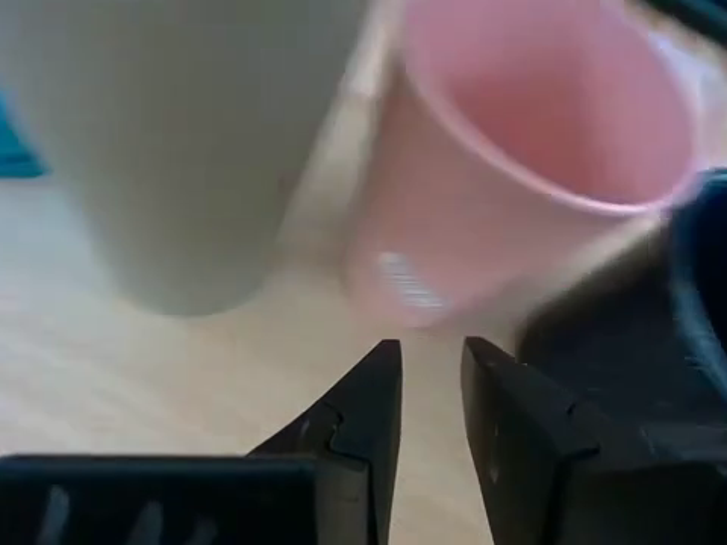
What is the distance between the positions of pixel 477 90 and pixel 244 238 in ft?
0.265

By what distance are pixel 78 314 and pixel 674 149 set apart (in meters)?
0.184

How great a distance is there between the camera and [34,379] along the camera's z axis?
0.149 m

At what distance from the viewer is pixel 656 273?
0.397ft

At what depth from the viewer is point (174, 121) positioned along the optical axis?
8.6cm

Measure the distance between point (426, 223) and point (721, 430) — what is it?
3.21 inches

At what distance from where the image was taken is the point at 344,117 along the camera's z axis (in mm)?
227

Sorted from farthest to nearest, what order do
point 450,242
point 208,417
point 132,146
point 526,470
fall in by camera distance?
1. point 208,417
2. point 450,242
3. point 132,146
4. point 526,470

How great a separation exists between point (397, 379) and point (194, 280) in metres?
0.083

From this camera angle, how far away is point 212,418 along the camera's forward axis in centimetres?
15.7

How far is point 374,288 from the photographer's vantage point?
17.0 centimetres

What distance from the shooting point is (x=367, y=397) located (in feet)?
0.248

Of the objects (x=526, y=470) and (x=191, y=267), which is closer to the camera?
(x=526, y=470)

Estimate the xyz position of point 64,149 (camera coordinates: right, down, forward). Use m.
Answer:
(-0.057, -0.023, 0.095)

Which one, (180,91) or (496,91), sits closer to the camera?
(180,91)

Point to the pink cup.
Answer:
(533, 168)

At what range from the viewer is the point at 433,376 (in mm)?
184

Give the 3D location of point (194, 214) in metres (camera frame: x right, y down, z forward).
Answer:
(-0.039, -0.013, 0.115)
